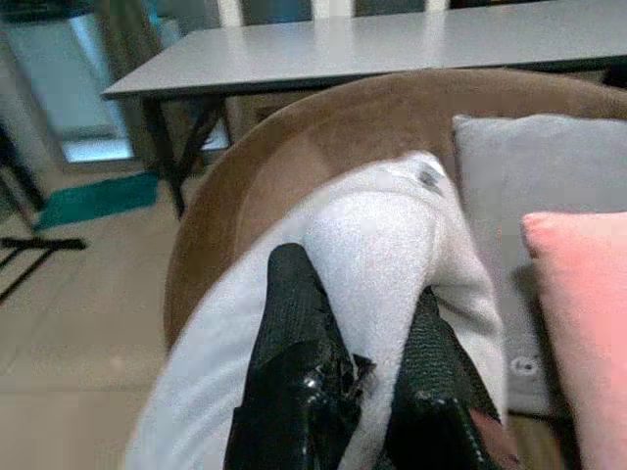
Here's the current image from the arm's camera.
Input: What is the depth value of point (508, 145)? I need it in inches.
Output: About 20.8 in.
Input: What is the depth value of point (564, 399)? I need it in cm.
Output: Looks like 46.0 cm.
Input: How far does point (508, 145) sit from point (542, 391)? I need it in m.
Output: 0.306 m
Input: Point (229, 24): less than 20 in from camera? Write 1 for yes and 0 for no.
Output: 0
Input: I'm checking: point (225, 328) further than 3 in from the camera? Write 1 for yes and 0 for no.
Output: 1
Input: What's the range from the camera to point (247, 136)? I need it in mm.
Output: Depth: 590 mm.
